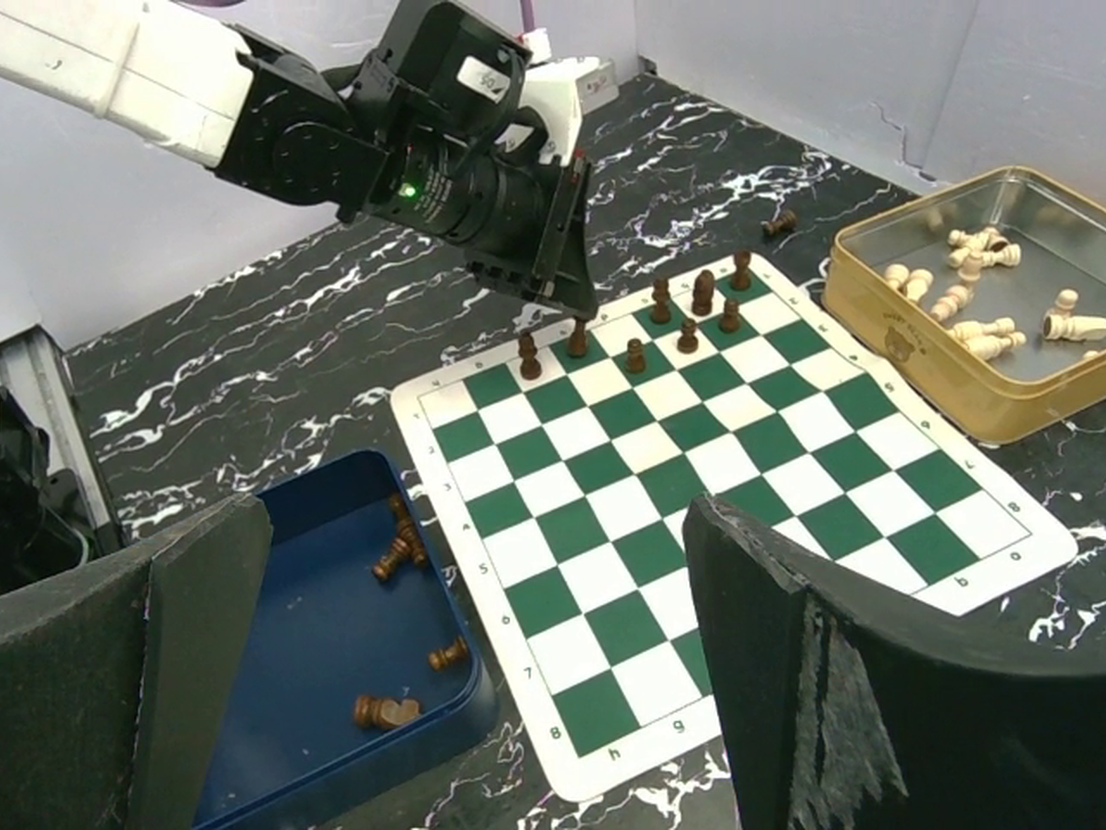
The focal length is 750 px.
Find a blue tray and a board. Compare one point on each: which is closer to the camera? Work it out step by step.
Blue tray: at (349, 630), depth ≈ 46.2 cm
Board: at (567, 459), depth ≈ 52.3 cm
Compare the depths: 46.2 < 52.3
Closer: blue tray
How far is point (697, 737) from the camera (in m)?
0.392
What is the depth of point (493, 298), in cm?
65.1
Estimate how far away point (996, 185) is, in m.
0.584
